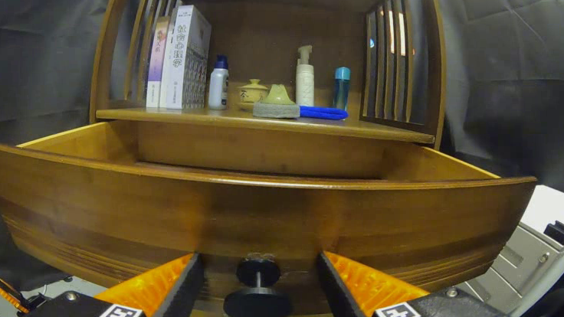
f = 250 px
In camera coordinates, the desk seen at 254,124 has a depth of 33 cm.
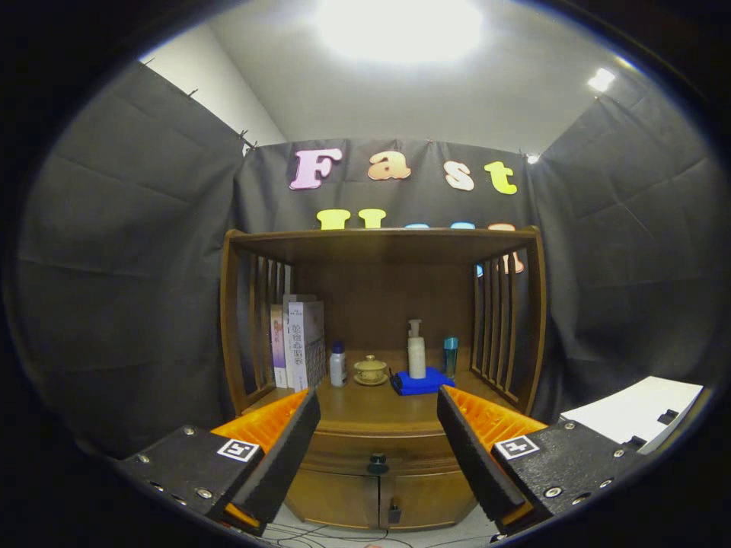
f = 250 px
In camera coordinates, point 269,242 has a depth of 42 cm.
